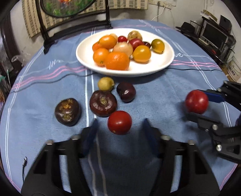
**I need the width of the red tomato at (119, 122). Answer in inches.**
approximately 1.2 in

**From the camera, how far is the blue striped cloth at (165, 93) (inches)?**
approximately 6.2 in

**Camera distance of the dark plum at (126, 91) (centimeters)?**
approximately 13.9 cm

